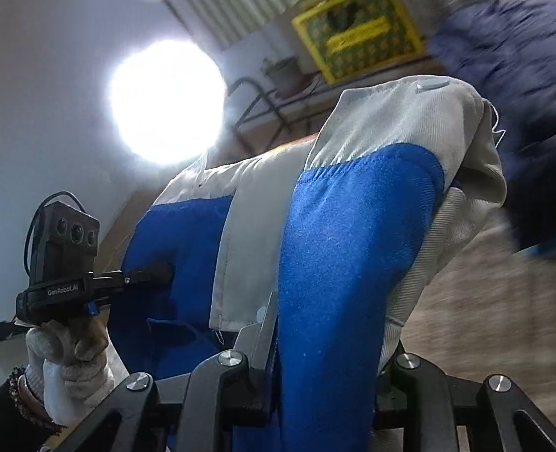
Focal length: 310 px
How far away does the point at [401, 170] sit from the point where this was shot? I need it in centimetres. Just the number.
7.7

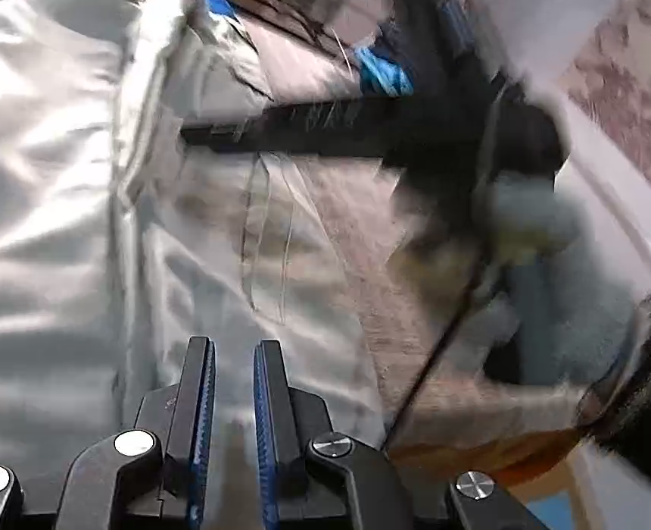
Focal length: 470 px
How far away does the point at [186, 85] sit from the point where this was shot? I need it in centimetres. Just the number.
31.0

